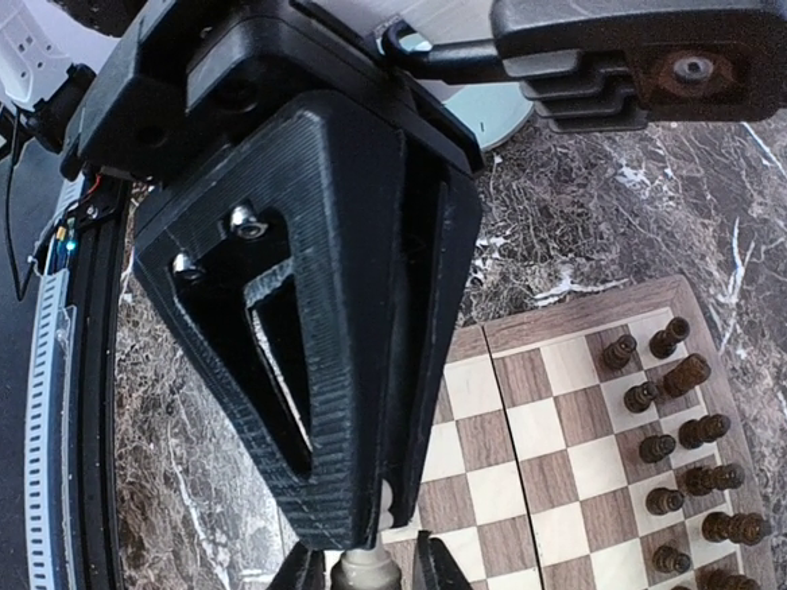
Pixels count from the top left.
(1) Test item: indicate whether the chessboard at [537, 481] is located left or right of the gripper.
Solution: right
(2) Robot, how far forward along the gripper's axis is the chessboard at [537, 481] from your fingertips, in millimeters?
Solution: 110
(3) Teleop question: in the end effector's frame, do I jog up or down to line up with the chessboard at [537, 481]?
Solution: down
